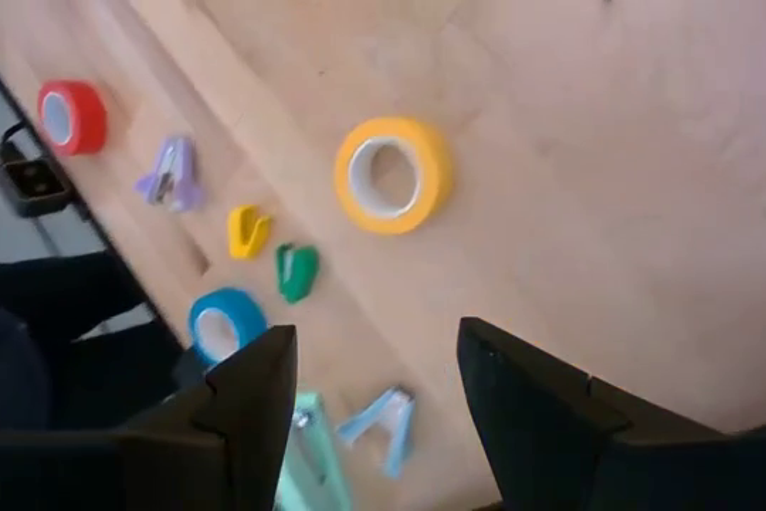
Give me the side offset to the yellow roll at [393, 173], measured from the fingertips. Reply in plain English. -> 2.4 cm to the right, roughly.
